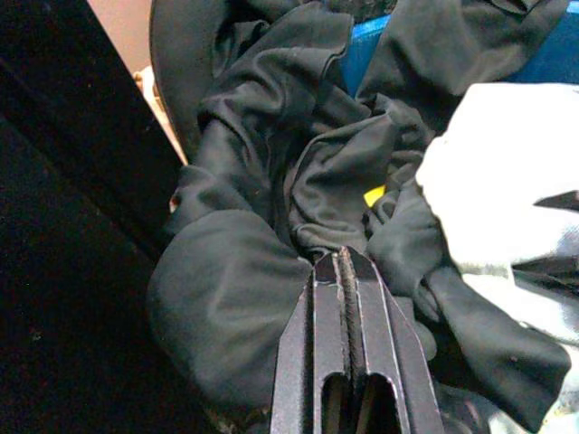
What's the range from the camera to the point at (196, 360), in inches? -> 5.1 inches
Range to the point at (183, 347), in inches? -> 5.3 inches
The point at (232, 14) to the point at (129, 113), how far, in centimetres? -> 10.2 centimetres
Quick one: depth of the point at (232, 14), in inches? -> 9.8 inches
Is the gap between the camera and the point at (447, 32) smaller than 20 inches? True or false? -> true
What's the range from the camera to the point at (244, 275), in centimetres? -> 13.9 centimetres
